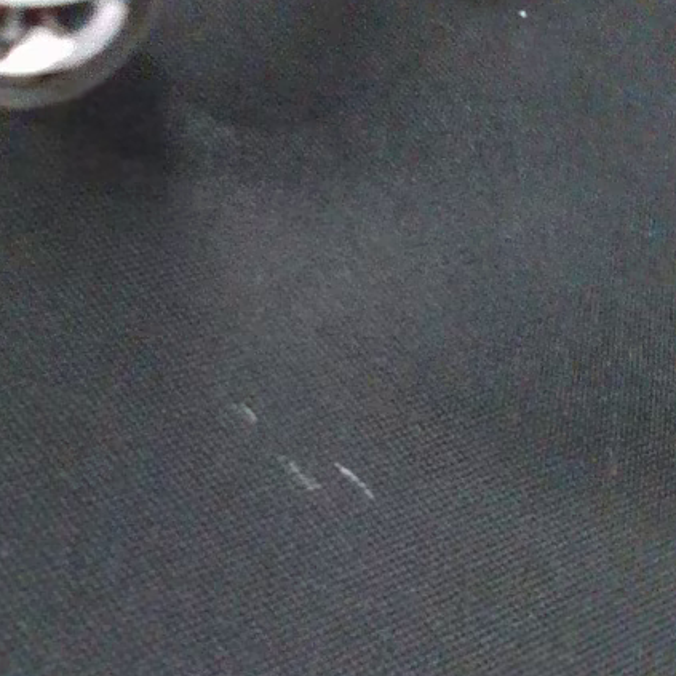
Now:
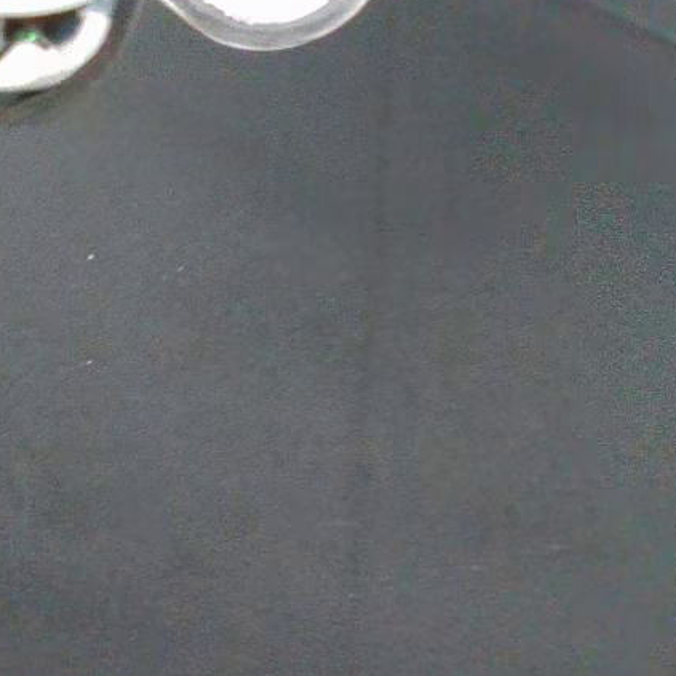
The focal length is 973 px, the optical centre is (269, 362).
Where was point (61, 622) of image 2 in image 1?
[509, 483]
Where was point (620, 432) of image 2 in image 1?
out of view
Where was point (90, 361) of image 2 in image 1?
[519, 5]
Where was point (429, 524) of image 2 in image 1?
out of view
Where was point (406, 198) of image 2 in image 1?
out of view
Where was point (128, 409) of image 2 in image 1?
[593, 97]
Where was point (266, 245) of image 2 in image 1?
out of view
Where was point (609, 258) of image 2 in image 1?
out of view
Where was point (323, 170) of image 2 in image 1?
out of view
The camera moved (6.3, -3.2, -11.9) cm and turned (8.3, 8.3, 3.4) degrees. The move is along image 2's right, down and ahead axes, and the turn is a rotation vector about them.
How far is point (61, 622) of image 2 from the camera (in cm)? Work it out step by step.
Same point in image 1: (509, 483)
Lens distortion: small
Corrected for the turn = (509, 483) rotated by (-8.3, -8.3, -3.4) degrees = (379, 614)
Shift in x = 379 - 61 = 318 px
Pixels from centre = 379 - 269 = 110 px
Depth = (focal length · move right - pixels from centre · move ahead) / shift = (973 · 6.3 - 110 · (-11.9)) / 318 = (6129.9 - (-1309)) / 318 = 7438.9 / 318 = 23.4 cm
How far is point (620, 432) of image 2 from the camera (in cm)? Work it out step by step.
Same point in image 1: out of view, so can't triangulate
Depth by eye ≈ 34.3 cm
